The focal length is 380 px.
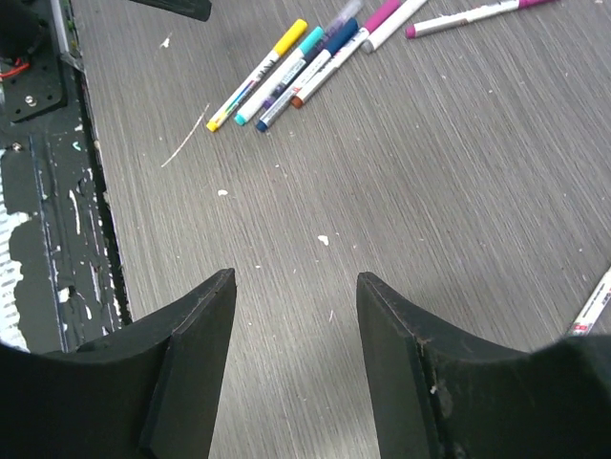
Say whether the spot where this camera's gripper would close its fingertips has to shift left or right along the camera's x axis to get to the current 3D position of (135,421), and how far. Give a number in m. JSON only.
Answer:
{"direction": "left", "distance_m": 0.026}

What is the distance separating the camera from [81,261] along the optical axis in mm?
365

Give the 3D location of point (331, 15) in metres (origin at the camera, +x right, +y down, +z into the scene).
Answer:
(0.031, -0.219, 0.374)

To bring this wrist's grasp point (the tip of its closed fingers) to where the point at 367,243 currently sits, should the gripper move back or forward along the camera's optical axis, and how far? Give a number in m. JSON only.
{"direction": "forward", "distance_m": 0.171}

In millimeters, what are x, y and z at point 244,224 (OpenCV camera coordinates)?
(-51, -9, 344)

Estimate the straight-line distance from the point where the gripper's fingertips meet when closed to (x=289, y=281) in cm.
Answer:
17.7

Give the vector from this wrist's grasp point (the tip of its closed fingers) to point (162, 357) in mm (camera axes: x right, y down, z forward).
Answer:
(-25, 6, -76)

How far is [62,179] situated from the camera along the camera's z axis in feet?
1.28

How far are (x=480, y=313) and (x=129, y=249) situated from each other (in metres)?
0.32

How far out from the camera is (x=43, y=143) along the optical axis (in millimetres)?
402

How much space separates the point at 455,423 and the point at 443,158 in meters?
0.30

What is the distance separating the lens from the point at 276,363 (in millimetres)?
313

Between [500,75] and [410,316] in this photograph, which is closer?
[410,316]

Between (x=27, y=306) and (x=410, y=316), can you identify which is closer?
(x=410, y=316)

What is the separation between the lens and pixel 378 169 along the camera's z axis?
1.090 ft

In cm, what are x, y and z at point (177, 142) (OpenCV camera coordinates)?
(-12.4, -9.1, 37.5)

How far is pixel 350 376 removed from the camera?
30.0 cm

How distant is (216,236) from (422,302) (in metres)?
0.19

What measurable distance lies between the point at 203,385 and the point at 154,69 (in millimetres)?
391

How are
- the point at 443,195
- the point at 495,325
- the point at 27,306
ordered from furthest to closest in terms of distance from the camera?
1. the point at 27,306
2. the point at 443,195
3. the point at 495,325

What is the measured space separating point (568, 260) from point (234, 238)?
27.5 cm

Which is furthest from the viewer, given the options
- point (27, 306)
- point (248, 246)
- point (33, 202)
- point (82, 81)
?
point (82, 81)

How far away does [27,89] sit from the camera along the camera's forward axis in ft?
1.36

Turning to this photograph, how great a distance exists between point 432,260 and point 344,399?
5.23 inches

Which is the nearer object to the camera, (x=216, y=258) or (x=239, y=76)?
(x=216, y=258)

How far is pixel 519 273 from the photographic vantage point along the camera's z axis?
0.29m

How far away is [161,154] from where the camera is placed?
1.230 feet
